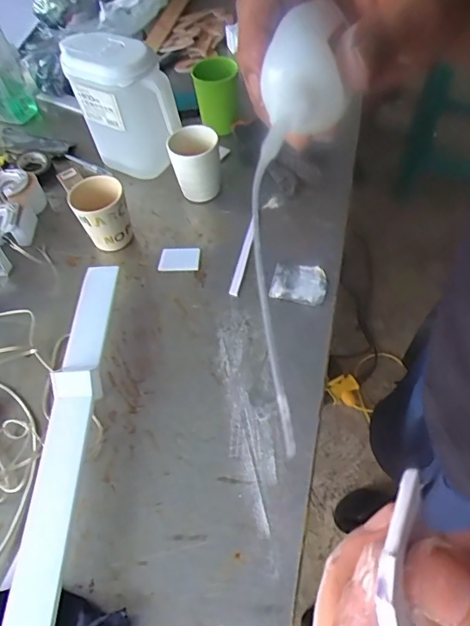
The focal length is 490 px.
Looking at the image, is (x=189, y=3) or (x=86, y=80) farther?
(x=189, y=3)

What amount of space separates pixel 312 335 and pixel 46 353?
1.143 ft

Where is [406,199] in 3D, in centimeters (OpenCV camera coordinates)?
(48.6, -32.2, 139.3)

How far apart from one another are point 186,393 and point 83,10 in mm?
1133

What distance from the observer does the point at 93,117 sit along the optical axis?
772 millimetres

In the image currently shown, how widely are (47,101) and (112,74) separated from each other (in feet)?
1.40

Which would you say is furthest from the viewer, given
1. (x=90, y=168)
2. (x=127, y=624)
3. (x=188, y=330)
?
(x=90, y=168)

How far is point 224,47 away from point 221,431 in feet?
2.74

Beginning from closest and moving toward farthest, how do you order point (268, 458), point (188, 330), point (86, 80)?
1. point (268, 458)
2. point (188, 330)
3. point (86, 80)

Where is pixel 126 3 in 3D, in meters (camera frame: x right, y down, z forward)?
(-0.236, -0.677, 1.074)

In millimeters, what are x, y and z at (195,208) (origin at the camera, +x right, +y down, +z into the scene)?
(-61, -164, 772)

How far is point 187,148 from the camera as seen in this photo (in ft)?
2.31

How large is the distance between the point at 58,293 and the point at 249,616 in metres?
0.51

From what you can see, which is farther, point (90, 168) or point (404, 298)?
point (404, 298)

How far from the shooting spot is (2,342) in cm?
68.8

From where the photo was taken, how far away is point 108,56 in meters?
0.69

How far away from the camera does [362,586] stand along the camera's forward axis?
0.382ft

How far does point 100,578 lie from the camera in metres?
0.47

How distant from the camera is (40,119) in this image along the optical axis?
3.362 feet

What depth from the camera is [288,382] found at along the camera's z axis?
579 millimetres

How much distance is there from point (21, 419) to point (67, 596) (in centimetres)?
21.1

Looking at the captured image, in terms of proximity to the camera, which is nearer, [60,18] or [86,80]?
[86,80]

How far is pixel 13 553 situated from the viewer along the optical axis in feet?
1.63
